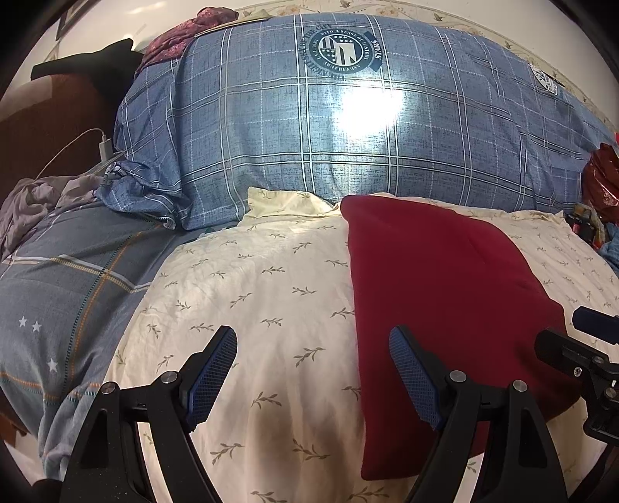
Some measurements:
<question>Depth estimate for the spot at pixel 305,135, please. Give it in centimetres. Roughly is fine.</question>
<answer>Roughly 37 centimetres from the viewpoint.</answer>
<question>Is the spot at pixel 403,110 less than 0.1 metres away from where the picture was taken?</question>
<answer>no</answer>
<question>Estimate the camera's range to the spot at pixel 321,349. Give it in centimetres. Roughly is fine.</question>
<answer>The spot at pixel 321,349 sits about 18 centimetres away.</answer>
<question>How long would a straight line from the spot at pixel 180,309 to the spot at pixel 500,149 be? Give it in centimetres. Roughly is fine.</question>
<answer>Roughly 61 centimetres in a straight line.</answer>
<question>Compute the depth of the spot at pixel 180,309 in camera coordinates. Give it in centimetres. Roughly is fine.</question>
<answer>Roughly 23 centimetres from the viewpoint.</answer>
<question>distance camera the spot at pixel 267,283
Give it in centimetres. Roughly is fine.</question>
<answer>Somewhere near 25 centimetres.</answer>
